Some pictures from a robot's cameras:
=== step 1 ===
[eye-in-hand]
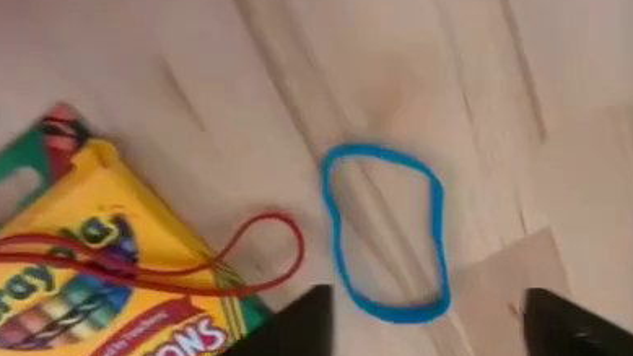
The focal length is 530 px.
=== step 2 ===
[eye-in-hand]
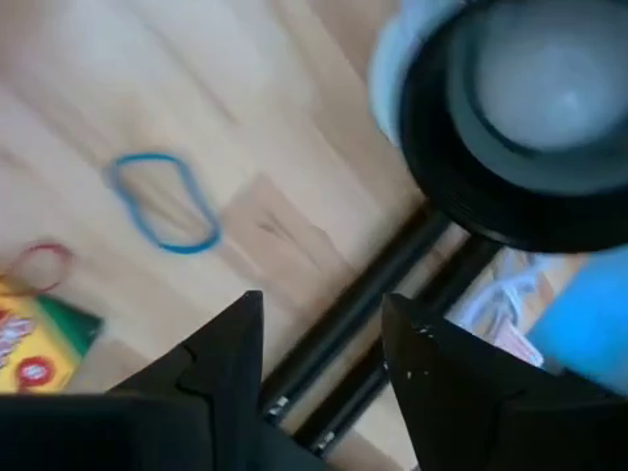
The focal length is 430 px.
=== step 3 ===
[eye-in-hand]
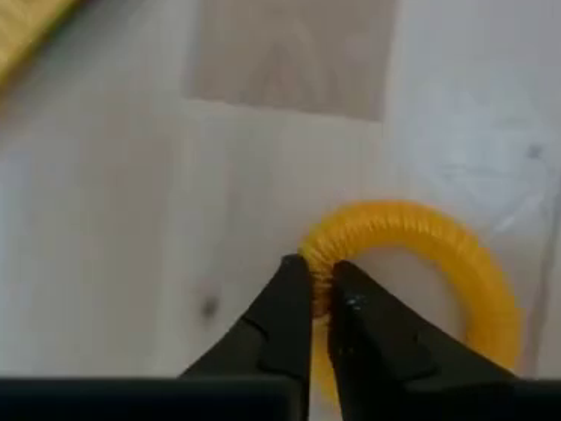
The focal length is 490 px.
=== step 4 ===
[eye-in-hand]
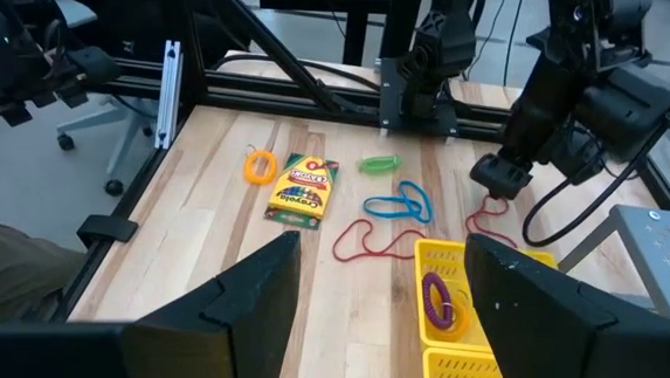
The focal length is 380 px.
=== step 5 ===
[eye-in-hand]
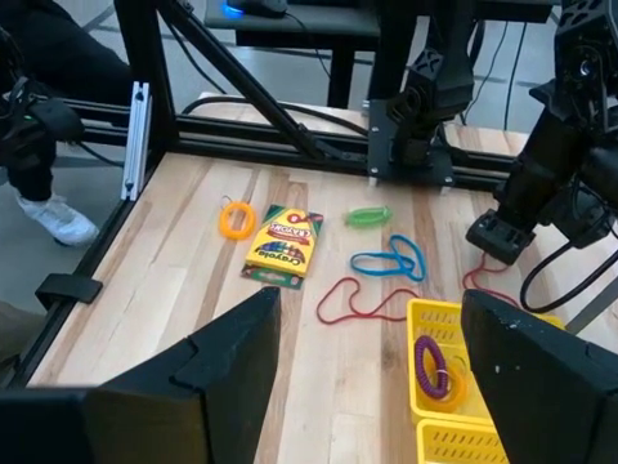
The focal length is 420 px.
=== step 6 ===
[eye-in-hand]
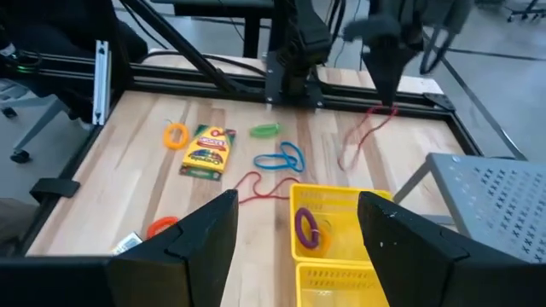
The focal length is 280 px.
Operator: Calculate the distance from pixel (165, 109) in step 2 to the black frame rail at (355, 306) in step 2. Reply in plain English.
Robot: A string stretched from pixel (165, 109) in step 2 to the black frame rail at (355, 306) in step 2 would measure 17.6 cm.
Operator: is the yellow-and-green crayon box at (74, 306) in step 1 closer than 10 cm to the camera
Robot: Nope
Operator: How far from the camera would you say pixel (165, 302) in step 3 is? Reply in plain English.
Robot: The distance between the lens and pixel (165, 302) in step 3 is 11.8 cm.
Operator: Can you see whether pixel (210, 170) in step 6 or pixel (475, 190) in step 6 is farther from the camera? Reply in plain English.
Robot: Between pixel (210, 170) in step 6 and pixel (475, 190) in step 6, the greater distance from the camera belongs to pixel (210, 170) in step 6.
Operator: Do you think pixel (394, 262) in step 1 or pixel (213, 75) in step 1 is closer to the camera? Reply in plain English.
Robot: When pixel (394, 262) in step 1 and pixel (213, 75) in step 1 are compared by distance to the camera, the closer is pixel (213, 75) in step 1.
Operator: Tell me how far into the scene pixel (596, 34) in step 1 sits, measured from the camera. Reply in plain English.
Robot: Seen from the camera, pixel (596, 34) in step 1 lies at a depth of 16.1 cm.
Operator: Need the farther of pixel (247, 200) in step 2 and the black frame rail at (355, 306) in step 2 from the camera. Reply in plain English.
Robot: Out of pixel (247, 200) in step 2 and the black frame rail at (355, 306) in step 2, the one further from the camera is the black frame rail at (355, 306) in step 2.
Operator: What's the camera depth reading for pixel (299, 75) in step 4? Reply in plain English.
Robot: Pixel (299, 75) in step 4 sits 56.1 cm from the camera.
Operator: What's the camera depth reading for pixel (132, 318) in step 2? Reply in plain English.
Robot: The distance between the lens and pixel (132, 318) in step 2 is 24.2 cm.
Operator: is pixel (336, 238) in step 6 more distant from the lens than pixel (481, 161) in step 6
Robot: Yep
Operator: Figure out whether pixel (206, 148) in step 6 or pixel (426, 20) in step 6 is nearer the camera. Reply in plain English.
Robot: Between pixel (426, 20) in step 6 and pixel (206, 148) in step 6, the one that comes first in depth is pixel (426, 20) in step 6.
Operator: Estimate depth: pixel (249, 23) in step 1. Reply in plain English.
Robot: In camera coordinates, pixel (249, 23) in step 1 has a depth of 15.2 cm.
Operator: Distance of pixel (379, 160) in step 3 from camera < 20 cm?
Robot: Yep
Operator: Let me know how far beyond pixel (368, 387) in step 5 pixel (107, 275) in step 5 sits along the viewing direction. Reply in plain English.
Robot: Along the optical axis, pixel (107, 275) in step 5 is offset behind pixel (368, 387) in step 5 by 7.5 cm.
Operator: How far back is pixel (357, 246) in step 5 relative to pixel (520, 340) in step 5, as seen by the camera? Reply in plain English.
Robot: Pixel (357, 246) in step 5 sits deeper in the scene than pixel (520, 340) in step 5, by 44.4 cm.
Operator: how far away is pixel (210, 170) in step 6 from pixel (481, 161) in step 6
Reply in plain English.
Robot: As the crow flies, pixel (481, 161) in step 6 to pixel (210, 170) in step 6 is 38.6 cm.
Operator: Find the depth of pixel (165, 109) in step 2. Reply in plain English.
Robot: The distance from the camera to pixel (165, 109) in step 2 comes out to 22.6 cm.
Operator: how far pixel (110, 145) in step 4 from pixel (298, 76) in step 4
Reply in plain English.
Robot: Pixel (298, 76) in step 4 lies at a distance from pixel (110, 145) in step 4 of about 146.2 cm.
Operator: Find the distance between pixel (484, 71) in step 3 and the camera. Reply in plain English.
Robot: Pixel (484, 71) in step 3 lies at roughly 11.0 cm from the camera.
